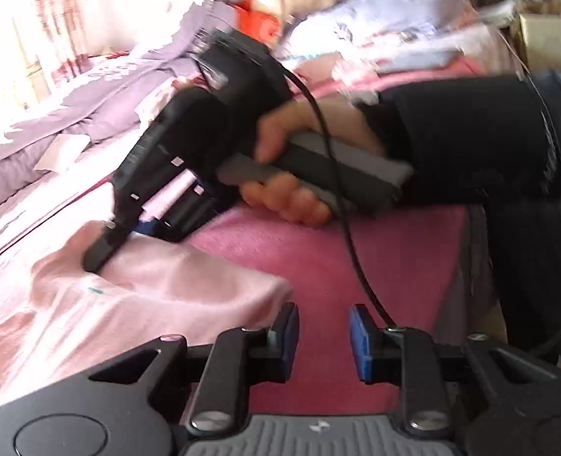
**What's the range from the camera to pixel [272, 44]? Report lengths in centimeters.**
approx. 123.6 centimeters

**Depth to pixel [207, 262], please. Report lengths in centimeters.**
approx. 20.8 centimeters

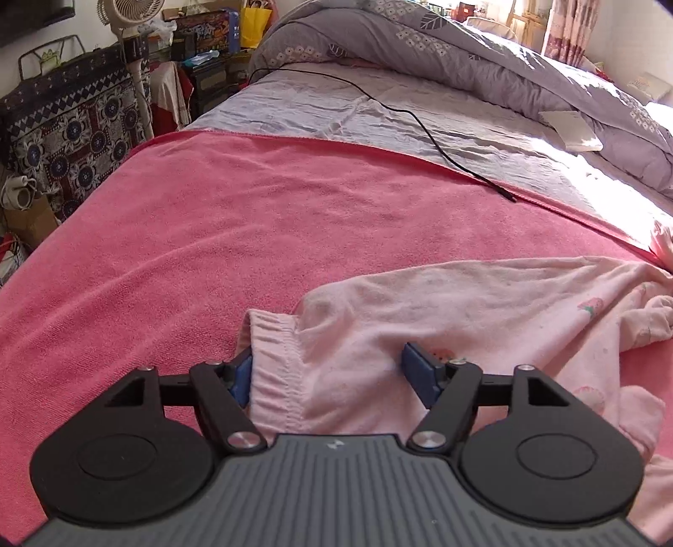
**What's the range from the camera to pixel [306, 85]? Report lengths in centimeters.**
approx. 53.4 centimeters

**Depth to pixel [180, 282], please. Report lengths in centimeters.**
approx. 17.7 centimeters

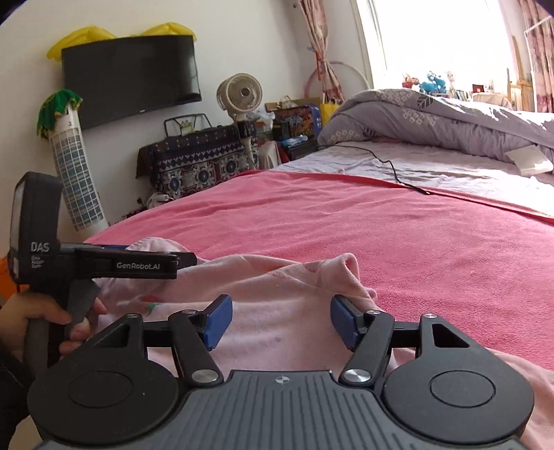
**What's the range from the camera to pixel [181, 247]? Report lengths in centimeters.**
approx. 26.4 centimeters

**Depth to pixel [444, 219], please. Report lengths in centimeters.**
approx. 30.6 centimeters

